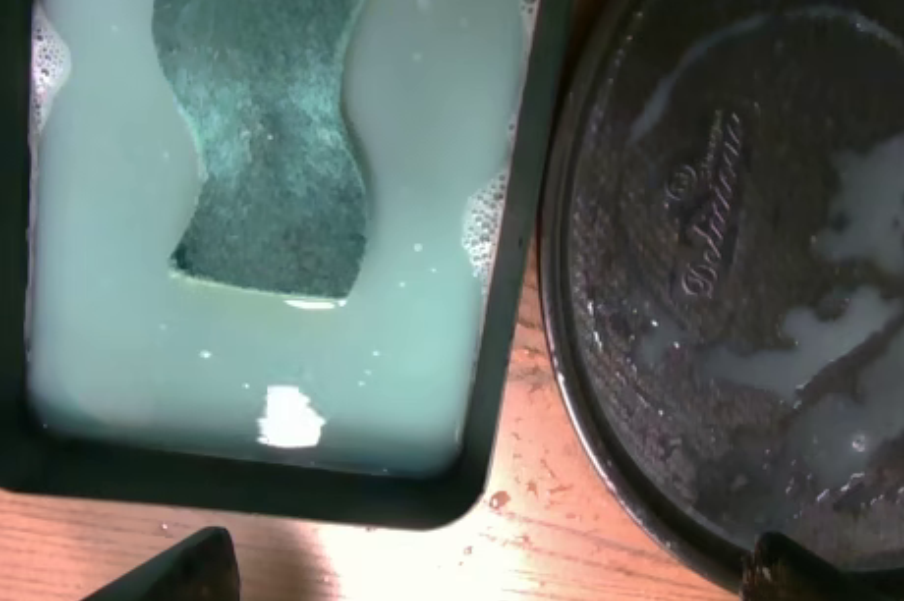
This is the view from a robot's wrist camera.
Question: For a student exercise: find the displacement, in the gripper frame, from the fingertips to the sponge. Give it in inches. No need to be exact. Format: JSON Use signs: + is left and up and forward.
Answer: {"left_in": 3, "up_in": 3, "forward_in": 6}

